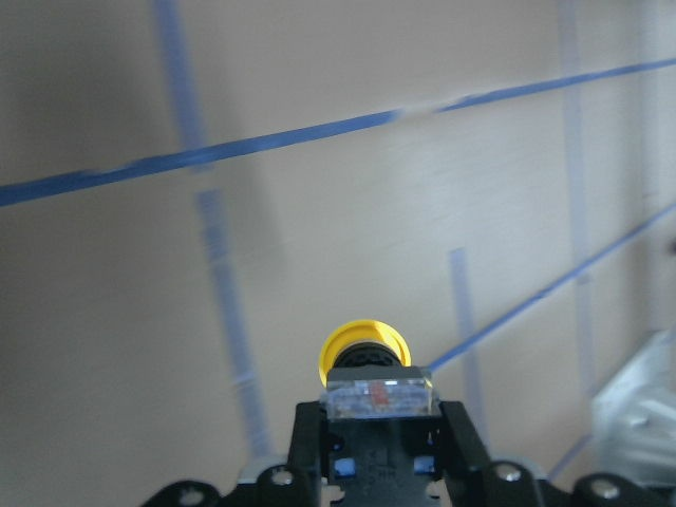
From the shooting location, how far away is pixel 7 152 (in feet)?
0.83

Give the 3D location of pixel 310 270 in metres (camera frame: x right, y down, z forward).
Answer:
(-0.023, 0.012, 0.366)

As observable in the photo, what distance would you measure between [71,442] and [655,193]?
771 mm

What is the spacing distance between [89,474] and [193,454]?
0.206 ft

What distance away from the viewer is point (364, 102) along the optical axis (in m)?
0.39

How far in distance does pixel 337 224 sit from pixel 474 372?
22.8cm

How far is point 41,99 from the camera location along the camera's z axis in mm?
259

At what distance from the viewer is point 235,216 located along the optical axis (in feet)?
1.08

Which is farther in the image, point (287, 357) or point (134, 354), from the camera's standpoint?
point (287, 357)

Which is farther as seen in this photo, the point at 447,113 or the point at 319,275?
the point at 447,113

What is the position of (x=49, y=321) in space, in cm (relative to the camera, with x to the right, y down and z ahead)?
(-16.0, 3.6, 26.8)

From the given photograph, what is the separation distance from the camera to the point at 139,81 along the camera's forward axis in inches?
11.30

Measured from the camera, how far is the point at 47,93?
260mm

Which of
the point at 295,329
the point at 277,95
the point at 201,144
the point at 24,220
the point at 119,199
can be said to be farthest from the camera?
the point at 295,329

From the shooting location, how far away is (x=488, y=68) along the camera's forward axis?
0.47 metres

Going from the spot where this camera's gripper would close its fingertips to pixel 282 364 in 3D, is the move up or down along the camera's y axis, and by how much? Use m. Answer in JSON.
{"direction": "down", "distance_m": 0.023}

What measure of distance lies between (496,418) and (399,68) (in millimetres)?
368

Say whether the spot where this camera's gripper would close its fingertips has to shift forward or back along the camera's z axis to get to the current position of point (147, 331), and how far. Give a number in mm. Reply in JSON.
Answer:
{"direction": "forward", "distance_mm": 140}

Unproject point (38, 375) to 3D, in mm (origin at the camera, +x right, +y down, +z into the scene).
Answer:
(-165, 66, 267)

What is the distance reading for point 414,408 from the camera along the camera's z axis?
0.469 ft

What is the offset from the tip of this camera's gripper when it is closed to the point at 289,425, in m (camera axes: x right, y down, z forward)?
(-0.050, 0.069, 0.206)

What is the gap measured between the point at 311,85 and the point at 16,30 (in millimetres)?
179

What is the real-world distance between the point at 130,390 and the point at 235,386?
0.07m

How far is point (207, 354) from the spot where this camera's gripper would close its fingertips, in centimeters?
19.2

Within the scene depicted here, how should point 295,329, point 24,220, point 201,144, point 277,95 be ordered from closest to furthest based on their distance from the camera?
point 24,220, point 201,144, point 277,95, point 295,329

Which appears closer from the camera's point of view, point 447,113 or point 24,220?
point 24,220

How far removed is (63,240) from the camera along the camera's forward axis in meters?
0.27
